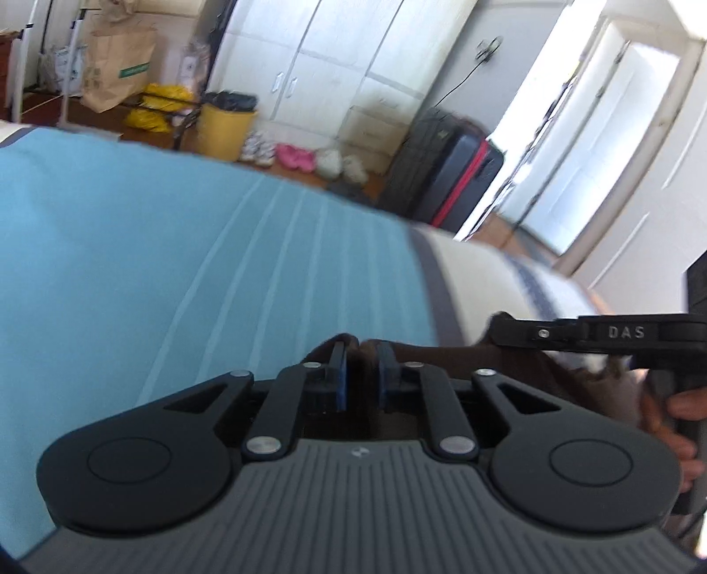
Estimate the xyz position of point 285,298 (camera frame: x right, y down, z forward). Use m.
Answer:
(-0.048, 0.014, 0.210)

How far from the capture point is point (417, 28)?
46.71 inches

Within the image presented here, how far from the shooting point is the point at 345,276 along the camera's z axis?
25.2 centimetres

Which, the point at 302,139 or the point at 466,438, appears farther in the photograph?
the point at 302,139

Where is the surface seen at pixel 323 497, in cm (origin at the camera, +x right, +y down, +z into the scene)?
(-0.6, 3.9, 4.9)

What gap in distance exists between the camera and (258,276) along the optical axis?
0.214 m

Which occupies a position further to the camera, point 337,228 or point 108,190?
point 337,228

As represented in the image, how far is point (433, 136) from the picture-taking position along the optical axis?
918mm

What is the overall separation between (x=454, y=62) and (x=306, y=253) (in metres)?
1.514

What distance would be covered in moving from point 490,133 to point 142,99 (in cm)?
137.6

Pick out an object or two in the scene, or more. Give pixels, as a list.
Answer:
- glass door (587, 132)

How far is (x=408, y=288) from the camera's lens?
0.271 m

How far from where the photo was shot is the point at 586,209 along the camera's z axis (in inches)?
75.20

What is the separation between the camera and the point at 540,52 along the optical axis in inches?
30.79

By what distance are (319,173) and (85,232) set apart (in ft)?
4.192

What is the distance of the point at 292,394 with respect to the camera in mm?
79

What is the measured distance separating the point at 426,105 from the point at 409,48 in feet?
1.006

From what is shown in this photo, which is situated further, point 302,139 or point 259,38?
point 302,139
